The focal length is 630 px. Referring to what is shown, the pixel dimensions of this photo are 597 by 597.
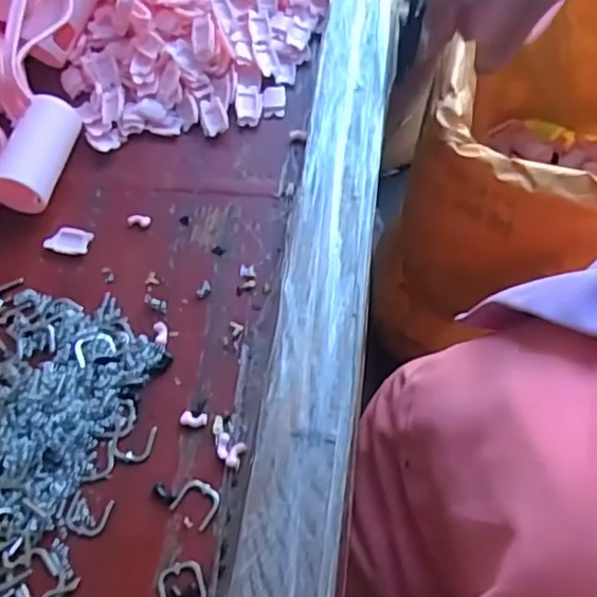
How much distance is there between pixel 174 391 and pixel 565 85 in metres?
0.813

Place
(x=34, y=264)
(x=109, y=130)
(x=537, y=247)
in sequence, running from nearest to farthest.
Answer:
(x=34, y=264) < (x=109, y=130) < (x=537, y=247)

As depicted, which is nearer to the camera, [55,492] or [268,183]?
[55,492]

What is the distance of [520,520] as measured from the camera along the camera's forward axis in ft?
0.862

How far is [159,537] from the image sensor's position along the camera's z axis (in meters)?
0.270

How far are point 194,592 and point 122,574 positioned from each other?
1.27 inches

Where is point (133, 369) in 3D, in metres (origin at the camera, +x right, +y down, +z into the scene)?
(-0.080, 0.035, 0.305)

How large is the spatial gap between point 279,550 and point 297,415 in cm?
5.5

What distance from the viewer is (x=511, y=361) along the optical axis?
0.320 metres

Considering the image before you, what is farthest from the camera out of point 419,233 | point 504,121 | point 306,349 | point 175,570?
point 504,121

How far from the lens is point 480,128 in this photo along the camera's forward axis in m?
0.969

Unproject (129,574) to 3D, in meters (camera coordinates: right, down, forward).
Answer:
(-0.071, 0.116, 0.264)

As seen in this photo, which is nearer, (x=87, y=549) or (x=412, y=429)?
(x=87, y=549)

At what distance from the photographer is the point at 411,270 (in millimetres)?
838

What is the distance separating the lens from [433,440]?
0.342m

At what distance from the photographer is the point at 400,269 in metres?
0.872

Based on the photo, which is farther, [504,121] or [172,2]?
[504,121]

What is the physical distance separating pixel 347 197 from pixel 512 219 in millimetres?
358

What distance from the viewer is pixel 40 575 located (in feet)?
0.870

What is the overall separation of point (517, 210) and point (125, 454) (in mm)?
466

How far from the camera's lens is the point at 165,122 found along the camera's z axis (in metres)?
0.380

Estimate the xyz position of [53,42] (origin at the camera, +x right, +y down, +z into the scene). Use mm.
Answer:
(-151, -157, 388)

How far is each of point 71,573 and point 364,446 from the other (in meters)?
0.201
